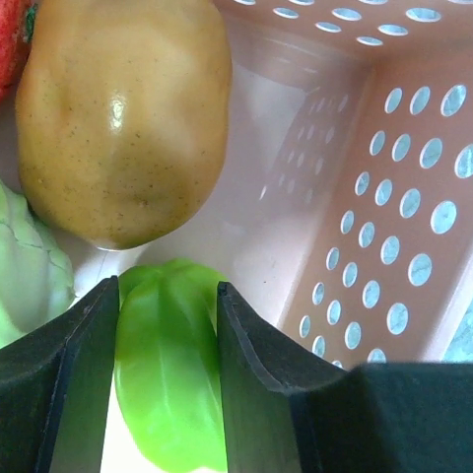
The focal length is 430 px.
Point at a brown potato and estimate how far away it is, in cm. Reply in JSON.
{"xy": [125, 88], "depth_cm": 10.7}
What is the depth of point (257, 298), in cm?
19.0
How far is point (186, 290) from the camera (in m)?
0.132
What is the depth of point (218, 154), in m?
0.129
